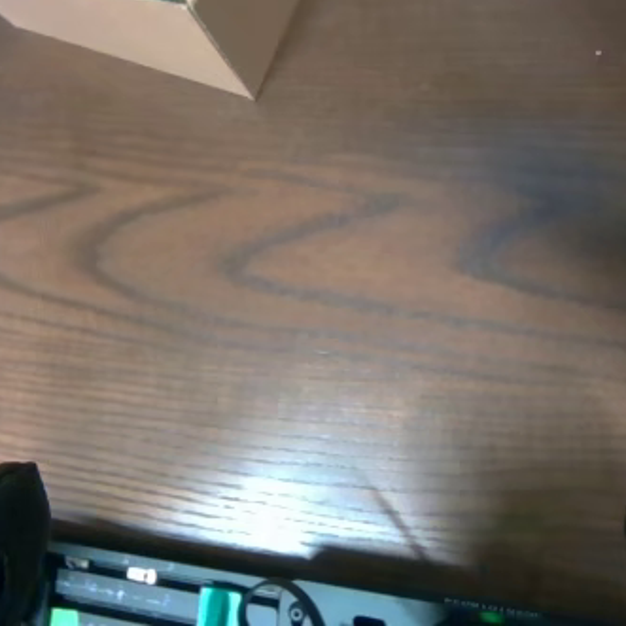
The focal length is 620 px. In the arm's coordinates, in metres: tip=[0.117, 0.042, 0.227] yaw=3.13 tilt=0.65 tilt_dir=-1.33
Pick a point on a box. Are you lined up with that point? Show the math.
Box: pixel (201, 38)
Going straight down, the gripper lands at: (419, 436)
Error right in the picture ~ -0.103 m
Error up in the picture ~ 0.200 m
Picture right, in the arm's axes = (cos(yaw), sin(yaw)) = (cos(3.13), sin(3.13)) = (-1.000, 0.012)
Picture up, in the arm's axes = (-sin(yaw), cos(yaw)) = (-0.012, -1.000)
Move = error right * picture right + error up * picture up = -0.103 * (-1.000, 0.012) + 0.200 * (-0.012, -1.000) = (0.101, -0.201) m
Target = tip + move = (0.117, 0.042) + (0.101, -0.201) = (0.218, -0.159) m
Distance to move = sqrt(0.101**2 + (-0.201)**2) = 0.225 m
Lined up (within 0.02 m)? 0.225 >= 0.02, so no
